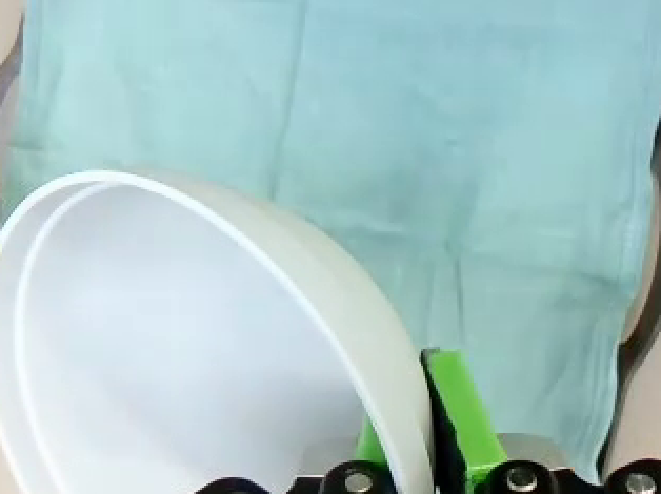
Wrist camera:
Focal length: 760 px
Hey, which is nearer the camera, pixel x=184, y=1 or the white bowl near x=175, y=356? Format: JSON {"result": "white bowl near x=175, y=356"}
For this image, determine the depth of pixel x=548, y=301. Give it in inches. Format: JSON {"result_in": 14.3}
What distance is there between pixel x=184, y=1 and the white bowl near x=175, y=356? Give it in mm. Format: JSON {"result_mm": 304}
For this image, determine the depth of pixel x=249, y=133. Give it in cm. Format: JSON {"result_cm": 42.0}
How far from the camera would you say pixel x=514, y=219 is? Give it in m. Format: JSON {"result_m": 0.368}
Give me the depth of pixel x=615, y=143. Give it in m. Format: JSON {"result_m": 0.347}
